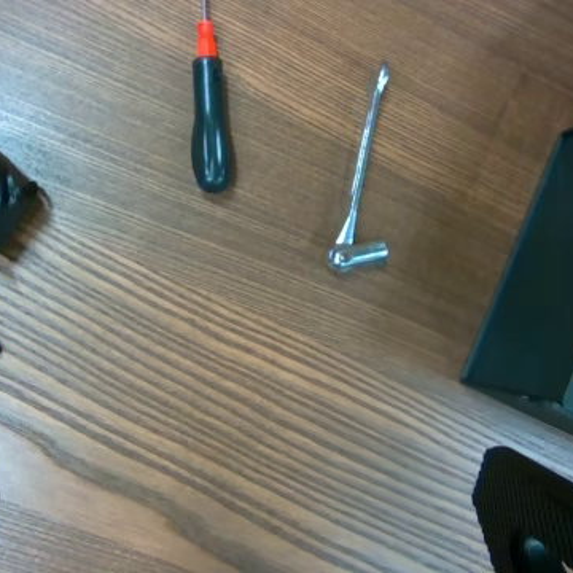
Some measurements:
### Moving from the silver wrench located at (350, 255) to the red-and-black screwdriver located at (212, 142), does the horizontal pixel coordinate increase?
no

### Would pushing the red-and-black screwdriver located at (212, 142) away from the silver wrench located at (350, 255) send it rightward in this image?
no

